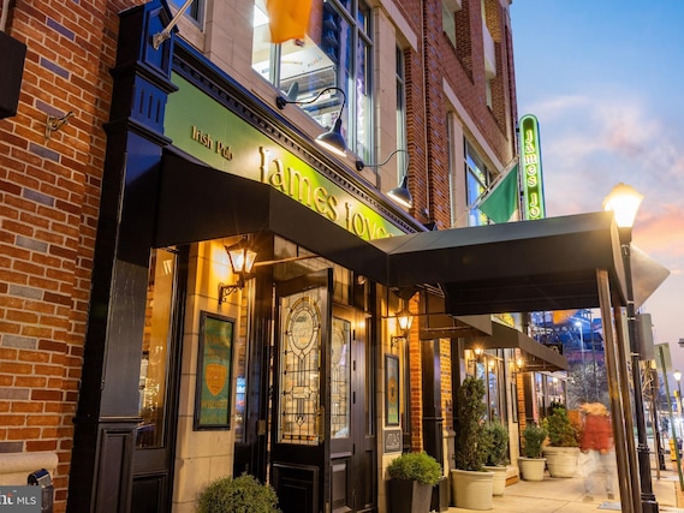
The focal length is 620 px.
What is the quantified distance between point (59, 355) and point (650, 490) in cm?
679

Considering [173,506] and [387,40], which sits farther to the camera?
[387,40]

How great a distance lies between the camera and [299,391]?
7051 mm

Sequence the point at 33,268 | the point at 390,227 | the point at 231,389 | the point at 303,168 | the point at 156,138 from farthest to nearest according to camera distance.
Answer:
the point at 390,227 > the point at 303,168 > the point at 231,389 > the point at 156,138 > the point at 33,268

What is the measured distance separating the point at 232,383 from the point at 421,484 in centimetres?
443

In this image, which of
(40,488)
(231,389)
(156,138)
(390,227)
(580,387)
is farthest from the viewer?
(580,387)

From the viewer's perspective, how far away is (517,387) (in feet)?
64.7

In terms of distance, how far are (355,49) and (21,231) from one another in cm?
753

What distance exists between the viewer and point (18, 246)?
4.35 meters

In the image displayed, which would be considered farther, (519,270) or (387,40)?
(387,40)

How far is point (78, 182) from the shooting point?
4.86 m

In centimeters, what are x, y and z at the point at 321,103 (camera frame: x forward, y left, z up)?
(941, 31, 234)

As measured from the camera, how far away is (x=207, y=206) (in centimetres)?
500

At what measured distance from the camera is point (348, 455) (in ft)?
28.1

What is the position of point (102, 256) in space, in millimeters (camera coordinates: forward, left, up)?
(4900, 1904, 0)

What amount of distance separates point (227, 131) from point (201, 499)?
12.1 ft

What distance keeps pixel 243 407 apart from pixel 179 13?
4.05 metres

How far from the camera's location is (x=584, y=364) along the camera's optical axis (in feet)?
139

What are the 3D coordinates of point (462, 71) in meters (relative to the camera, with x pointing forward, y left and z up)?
(16.23, -3.17, 4.89)

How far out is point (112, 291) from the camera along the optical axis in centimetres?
479

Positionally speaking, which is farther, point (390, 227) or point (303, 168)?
point (390, 227)

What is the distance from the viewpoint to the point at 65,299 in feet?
15.2

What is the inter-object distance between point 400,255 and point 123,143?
11.1 ft
